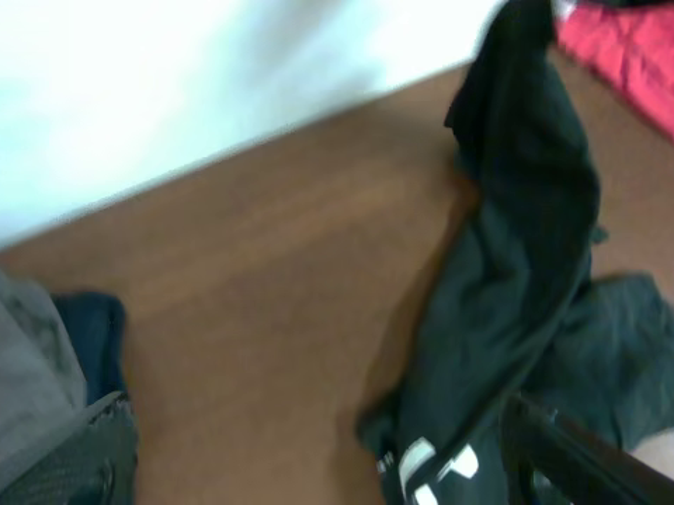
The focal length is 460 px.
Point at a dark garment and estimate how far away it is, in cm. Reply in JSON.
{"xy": [91, 310], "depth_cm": 41.8}
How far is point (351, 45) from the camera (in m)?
0.500
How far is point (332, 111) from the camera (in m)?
0.576
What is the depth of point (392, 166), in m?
0.538
